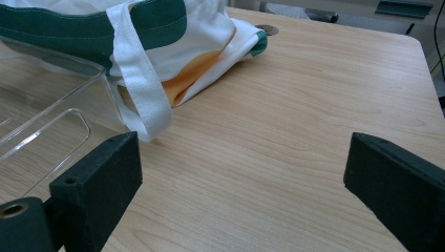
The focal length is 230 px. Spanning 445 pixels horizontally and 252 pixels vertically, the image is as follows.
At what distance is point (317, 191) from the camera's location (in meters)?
0.189

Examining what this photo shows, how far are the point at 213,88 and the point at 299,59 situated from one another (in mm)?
144

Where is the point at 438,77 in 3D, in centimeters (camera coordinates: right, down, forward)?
(112.1, -24.5, 117.2)

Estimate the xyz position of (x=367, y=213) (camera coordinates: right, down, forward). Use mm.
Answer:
(112, 68, 175)

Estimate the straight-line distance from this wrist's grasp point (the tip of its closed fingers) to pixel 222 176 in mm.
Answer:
95

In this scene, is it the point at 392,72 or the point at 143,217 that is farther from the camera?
the point at 392,72

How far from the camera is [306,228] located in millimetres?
168

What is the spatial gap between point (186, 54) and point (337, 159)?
7.18 inches

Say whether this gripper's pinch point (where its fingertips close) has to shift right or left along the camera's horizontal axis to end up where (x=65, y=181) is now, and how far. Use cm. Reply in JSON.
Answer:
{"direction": "left", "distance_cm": 5.0}

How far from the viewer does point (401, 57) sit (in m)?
0.340

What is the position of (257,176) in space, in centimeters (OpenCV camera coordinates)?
(3.1, 4.4, 20.0)

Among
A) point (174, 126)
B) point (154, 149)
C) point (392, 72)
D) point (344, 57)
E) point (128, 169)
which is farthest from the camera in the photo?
point (344, 57)

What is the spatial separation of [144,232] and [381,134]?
0.240 m

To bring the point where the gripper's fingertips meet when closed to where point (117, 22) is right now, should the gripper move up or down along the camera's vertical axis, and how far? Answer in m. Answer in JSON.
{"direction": "up", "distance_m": 0.084}

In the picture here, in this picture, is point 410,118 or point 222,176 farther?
point 410,118

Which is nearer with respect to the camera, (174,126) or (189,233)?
(189,233)

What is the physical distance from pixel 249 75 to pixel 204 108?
0.087 m

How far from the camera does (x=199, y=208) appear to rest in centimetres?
17.9

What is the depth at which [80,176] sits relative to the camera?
61 millimetres

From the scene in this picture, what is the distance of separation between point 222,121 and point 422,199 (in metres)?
0.193

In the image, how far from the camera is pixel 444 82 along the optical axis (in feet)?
3.804

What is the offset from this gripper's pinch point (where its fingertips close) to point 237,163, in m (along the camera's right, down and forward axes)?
(0.005, 0.028, 0.097)

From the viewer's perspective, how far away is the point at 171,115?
180 millimetres

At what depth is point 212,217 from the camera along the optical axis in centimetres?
17.4

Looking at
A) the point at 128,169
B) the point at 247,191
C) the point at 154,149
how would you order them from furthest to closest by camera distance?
the point at 154,149 → the point at 247,191 → the point at 128,169

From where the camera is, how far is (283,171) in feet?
0.663

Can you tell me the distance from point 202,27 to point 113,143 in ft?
0.595
